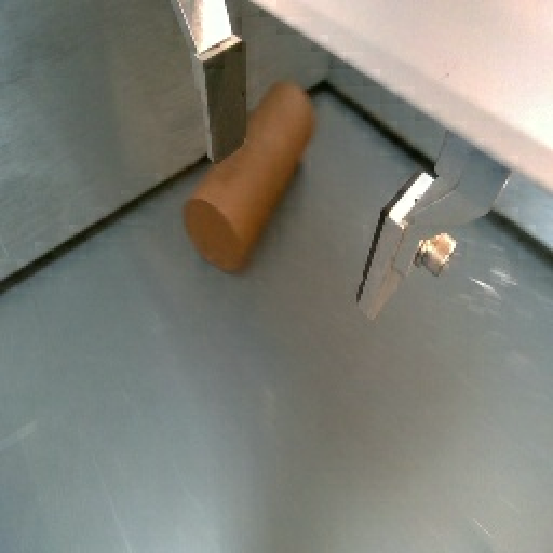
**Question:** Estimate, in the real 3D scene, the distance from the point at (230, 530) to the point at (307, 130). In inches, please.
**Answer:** Straight line: 7.3 inches.

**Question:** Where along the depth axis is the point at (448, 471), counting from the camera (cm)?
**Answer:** It's about 15.2 centimeters away.

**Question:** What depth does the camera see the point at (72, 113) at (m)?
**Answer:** It's 0.199 meters away.

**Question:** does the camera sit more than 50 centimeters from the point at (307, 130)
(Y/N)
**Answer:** N.

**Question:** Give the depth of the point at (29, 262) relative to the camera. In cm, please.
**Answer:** That's 19.4 centimeters.

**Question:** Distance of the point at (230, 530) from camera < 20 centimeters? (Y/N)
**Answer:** Y.

